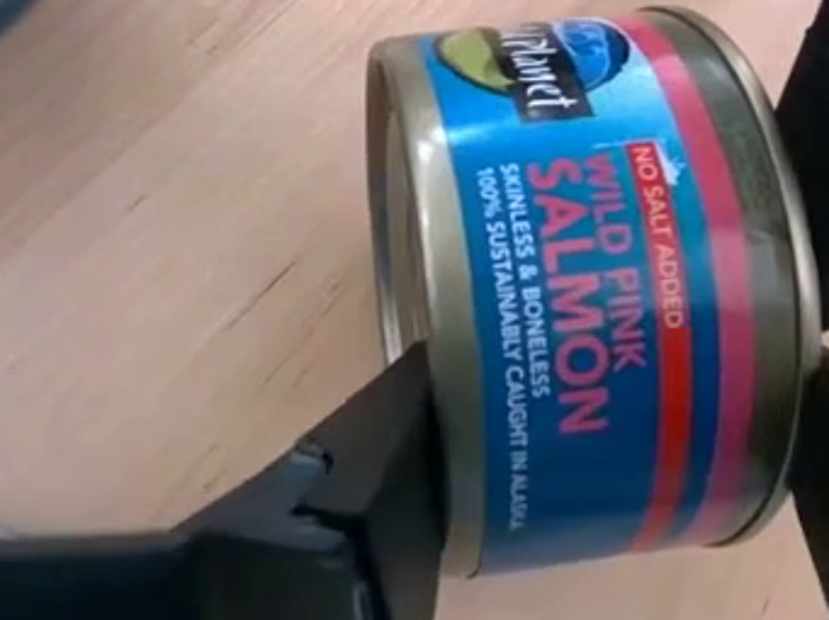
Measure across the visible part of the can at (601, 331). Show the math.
True span ≈ 6.9 cm
Endpoints: (563, 20), (629, 551)
Apparent span = √((629 - 563)² + (551 - 20)²) = 535 px
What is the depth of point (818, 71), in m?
0.10
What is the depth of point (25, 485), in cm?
13.1
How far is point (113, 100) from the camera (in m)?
0.15
